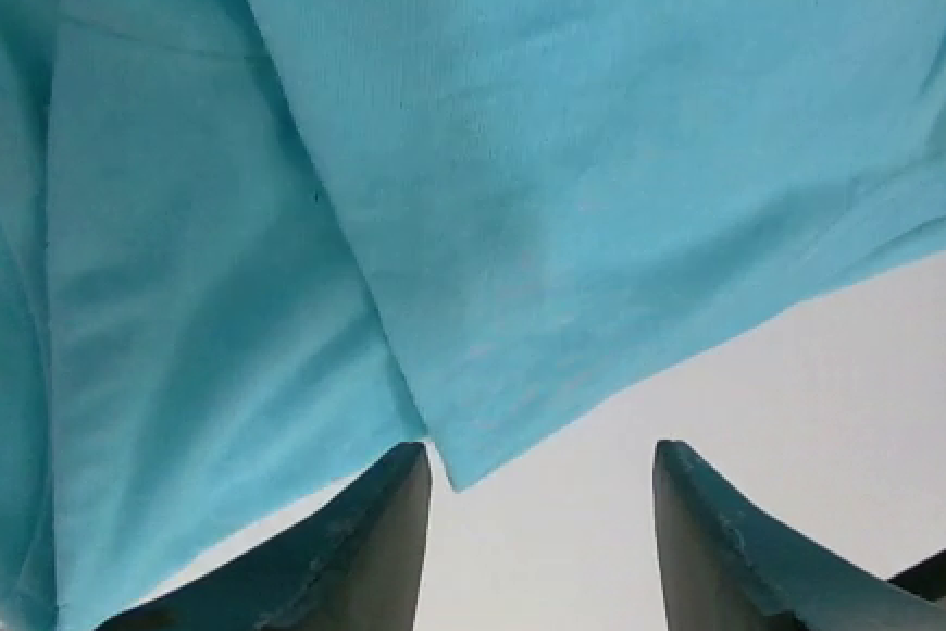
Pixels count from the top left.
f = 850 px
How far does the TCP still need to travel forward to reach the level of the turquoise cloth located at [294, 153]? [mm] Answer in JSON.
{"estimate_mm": 41}
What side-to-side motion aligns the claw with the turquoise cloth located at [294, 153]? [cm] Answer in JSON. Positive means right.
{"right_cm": -4.2}
